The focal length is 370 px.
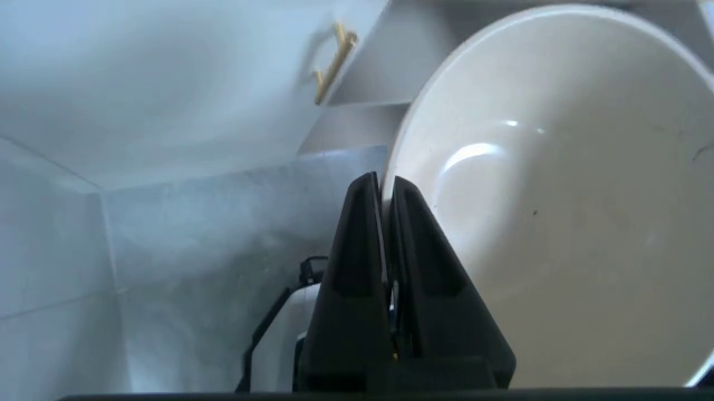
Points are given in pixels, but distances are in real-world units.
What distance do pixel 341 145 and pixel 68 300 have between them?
0.592 metres

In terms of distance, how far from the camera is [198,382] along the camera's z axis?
836 millimetres

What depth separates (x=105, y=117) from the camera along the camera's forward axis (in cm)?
34.6

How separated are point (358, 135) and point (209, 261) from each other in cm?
47.3

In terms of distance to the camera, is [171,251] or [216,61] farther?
[171,251]

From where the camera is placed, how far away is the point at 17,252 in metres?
0.463

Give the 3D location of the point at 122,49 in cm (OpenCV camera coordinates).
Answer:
(-15.9, -10.5, 24.4)

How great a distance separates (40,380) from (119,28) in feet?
1.623

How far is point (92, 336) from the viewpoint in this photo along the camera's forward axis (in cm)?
64.2

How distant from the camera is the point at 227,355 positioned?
86.4cm

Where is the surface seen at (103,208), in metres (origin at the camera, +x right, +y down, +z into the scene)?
(-0.572, 0.011, 0.813)

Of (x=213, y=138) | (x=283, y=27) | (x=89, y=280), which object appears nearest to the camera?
(x=283, y=27)

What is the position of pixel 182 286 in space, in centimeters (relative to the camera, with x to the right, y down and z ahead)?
(-40.7, 19.6, 84.9)

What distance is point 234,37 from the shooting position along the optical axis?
0.262 meters

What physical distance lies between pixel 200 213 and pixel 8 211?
0.429m

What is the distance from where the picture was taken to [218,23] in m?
0.242

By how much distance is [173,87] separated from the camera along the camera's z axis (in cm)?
31.8

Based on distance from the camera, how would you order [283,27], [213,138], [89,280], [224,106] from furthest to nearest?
[89,280] → [213,138] → [224,106] → [283,27]

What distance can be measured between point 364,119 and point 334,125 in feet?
0.256

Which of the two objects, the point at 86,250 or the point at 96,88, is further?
the point at 86,250

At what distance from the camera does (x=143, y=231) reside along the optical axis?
2.740ft

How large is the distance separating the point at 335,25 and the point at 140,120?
0.237 meters

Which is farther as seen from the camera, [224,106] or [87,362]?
[87,362]
